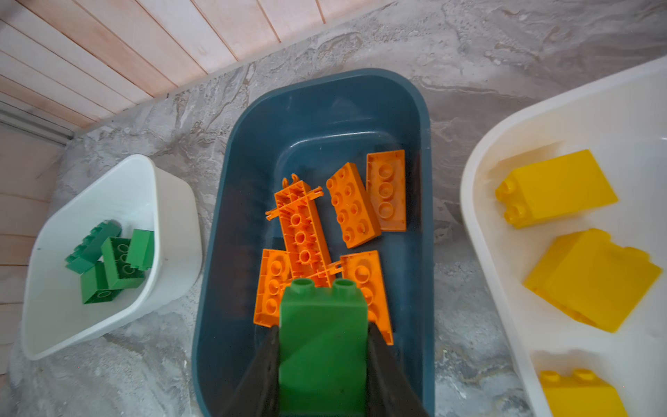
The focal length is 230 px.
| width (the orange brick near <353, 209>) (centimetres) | 3.3 |
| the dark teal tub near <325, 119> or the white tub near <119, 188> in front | dark teal tub |
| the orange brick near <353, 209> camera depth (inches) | 7.7 |
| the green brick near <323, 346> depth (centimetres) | 8.1 |
